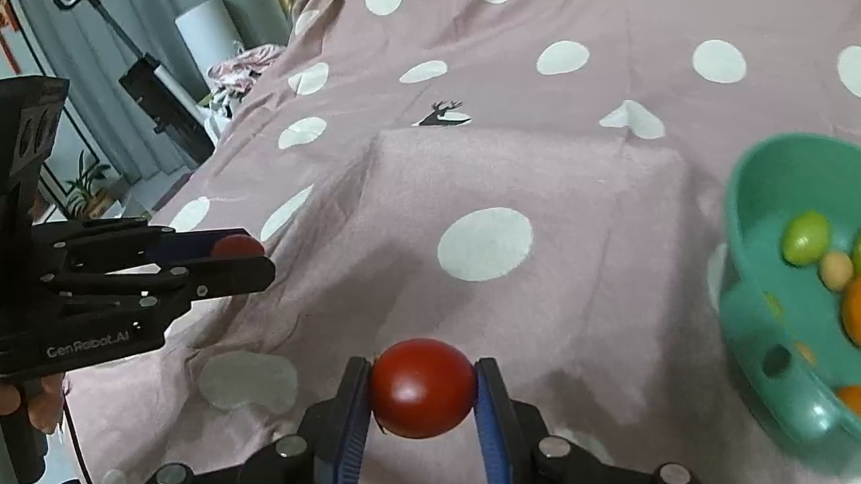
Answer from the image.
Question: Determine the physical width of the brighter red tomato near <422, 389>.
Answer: 3 centimeters

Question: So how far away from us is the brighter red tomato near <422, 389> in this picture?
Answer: 10 centimeters

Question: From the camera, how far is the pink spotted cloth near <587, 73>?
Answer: 40 centimeters

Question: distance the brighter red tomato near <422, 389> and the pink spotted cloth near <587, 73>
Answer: 44 centimeters

